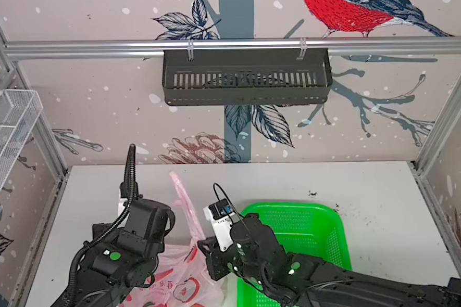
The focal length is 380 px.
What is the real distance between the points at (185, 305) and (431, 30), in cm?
91.5
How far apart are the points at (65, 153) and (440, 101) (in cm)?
117.3
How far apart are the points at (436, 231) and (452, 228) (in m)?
0.08
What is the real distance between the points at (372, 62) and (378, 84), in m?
0.08
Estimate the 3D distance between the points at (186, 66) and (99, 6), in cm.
24.8
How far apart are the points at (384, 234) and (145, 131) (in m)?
0.78
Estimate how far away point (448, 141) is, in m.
1.17
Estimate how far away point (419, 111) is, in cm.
113.0
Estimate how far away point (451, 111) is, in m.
1.11
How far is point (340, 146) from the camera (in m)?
1.25
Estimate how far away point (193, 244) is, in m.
0.82
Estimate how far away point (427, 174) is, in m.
1.28
